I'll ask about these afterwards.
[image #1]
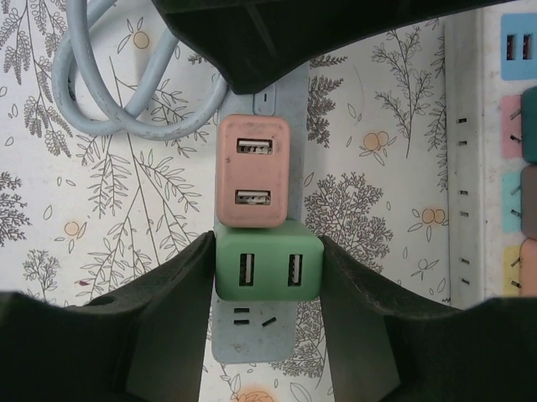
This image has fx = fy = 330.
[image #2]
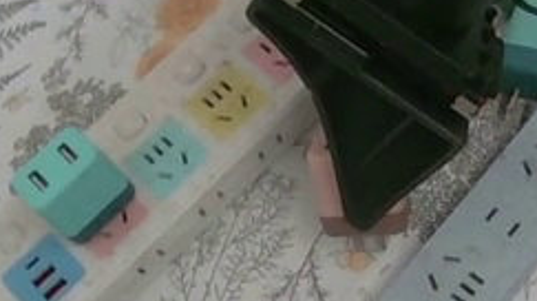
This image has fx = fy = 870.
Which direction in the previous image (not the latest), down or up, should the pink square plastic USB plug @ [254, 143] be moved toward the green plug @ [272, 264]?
down
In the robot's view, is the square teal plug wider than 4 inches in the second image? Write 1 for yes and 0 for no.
0
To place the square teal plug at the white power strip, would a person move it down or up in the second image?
up
